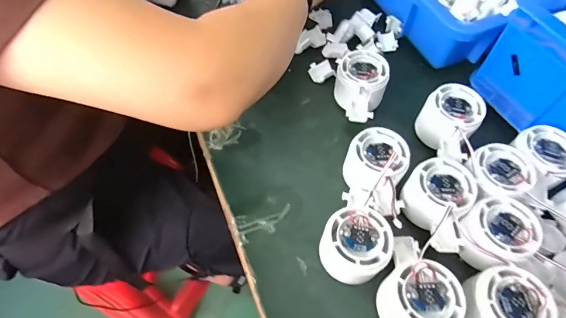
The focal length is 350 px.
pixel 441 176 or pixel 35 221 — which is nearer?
pixel 441 176

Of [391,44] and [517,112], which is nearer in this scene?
[517,112]

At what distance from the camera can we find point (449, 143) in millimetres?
376

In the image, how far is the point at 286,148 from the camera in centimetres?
40.4

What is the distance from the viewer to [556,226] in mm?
347

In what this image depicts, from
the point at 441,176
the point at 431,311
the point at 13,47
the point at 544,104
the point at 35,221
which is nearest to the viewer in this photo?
the point at 13,47

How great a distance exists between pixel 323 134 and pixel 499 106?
8.38 inches

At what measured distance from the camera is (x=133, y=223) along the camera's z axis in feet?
1.719

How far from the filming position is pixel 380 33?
0.491m

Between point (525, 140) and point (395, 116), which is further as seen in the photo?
point (395, 116)

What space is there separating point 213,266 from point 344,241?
0.319m

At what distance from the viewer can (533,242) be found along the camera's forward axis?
0.974ft

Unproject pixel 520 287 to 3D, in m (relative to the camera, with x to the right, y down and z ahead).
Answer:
(0.191, 0.103, 0.282)

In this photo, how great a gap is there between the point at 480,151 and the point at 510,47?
133 mm

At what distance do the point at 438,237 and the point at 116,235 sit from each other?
435 mm

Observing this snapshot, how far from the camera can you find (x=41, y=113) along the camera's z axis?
14.46 inches

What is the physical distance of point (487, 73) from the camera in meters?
0.424

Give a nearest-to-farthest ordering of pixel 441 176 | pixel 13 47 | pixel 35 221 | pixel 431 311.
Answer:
1. pixel 13 47
2. pixel 431 311
3. pixel 441 176
4. pixel 35 221

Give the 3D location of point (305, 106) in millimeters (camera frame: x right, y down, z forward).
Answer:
(28, -65, 435)

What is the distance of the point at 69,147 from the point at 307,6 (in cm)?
32.4

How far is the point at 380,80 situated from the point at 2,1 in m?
0.333

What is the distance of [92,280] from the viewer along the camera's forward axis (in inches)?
20.46

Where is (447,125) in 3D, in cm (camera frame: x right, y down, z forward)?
(17.5, -3.6, 37.3)
